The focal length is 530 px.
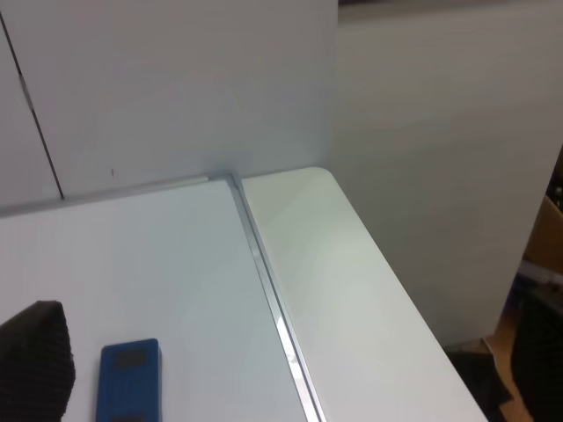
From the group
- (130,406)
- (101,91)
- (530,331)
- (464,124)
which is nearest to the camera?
(530,331)

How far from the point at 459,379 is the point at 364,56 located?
0.476 meters

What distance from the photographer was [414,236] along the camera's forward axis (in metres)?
1.113

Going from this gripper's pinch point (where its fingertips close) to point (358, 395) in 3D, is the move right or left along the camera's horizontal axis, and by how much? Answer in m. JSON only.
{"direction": "right", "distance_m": 0.070}

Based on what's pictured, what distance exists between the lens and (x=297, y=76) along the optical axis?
2.428ft

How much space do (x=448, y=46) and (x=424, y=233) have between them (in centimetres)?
41.5

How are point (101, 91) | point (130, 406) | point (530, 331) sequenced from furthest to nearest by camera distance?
1. point (101, 91)
2. point (130, 406)
3. point (530, 331)

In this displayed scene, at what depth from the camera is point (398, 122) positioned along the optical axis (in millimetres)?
898

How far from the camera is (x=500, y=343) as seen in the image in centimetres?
154.9

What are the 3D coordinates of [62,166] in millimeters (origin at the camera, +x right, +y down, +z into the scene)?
(-296, -61, 723)

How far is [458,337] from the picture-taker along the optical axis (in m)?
1.445

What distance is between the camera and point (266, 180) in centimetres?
82.4

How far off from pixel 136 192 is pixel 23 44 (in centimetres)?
24.5

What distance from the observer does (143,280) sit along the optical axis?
2.081ft

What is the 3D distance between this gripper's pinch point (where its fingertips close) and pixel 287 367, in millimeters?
443

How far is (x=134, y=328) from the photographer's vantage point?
57.7cm

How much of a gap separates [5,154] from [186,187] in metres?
0.237

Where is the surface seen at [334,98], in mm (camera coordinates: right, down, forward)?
(75, -165, 785)

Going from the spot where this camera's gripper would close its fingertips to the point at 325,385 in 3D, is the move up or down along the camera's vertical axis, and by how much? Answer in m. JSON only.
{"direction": "down", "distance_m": 0.141}

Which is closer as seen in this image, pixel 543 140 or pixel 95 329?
pixel 95 329

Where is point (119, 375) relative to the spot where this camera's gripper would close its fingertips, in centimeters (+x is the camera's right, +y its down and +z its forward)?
(-15.7, 12.4, 38.7)

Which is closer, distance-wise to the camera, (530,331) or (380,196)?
(530,331)

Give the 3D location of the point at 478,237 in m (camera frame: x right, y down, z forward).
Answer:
(0.427, 0.057, 1.183)

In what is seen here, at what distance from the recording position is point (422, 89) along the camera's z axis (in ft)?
2.849

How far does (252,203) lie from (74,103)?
0.267 m

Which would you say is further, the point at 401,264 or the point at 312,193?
the point at 401,264

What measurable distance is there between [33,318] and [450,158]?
965mm
